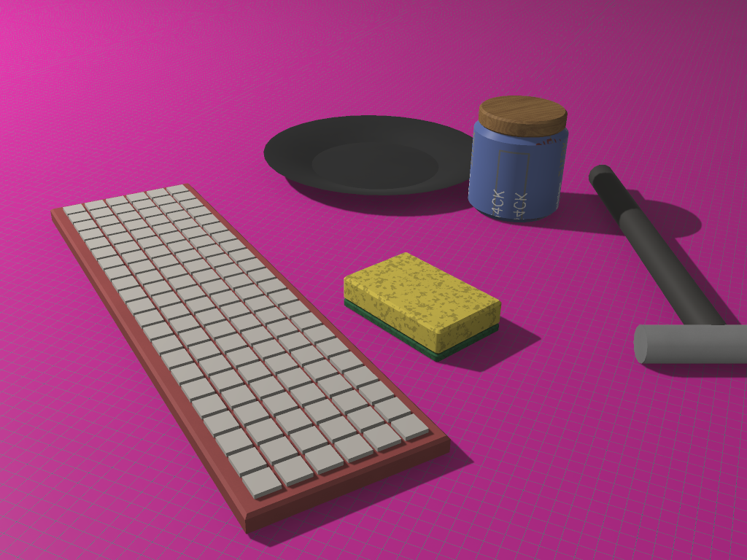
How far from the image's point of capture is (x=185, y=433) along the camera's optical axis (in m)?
0.505

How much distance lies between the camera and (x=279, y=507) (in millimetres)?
444

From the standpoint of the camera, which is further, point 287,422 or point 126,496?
point 287,422

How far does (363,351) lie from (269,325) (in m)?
0.068

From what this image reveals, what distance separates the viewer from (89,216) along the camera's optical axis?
0.736 m

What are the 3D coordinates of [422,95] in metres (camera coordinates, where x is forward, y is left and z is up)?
(1.124, -0.065, 0.245)

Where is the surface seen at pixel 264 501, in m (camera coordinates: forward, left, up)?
(0.445, 0.057, -0.116)

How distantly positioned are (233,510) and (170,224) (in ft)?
1.113

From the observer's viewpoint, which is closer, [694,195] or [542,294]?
[542,294]

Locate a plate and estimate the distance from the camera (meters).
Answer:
(372,154), 0.918 meters

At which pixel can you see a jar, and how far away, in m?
(518, 158), 0.749 m

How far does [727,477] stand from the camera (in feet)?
1.603

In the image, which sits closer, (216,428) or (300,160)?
(216,428)

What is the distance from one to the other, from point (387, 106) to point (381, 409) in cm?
64.4

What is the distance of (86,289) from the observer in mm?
660

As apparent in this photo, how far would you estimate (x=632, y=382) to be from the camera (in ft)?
1.865

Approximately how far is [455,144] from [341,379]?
458 mm

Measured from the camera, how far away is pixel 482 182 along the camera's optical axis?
0.778 meters

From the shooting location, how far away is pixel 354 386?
53.3 centimetres
